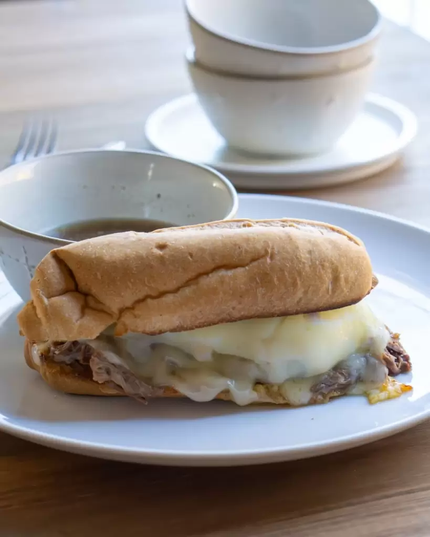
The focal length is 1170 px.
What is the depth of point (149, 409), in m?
0.493
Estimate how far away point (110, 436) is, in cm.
47.0
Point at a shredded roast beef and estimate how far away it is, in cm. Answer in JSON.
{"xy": [144, 390], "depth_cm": 49.5}
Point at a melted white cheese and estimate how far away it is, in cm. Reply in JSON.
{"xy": [255, 353], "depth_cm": 49.9}
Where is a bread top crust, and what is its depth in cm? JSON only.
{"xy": [193, 277], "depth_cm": 48.8}
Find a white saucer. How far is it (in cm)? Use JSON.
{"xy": [287, 173], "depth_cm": 72.3}
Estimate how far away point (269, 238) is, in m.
0.497
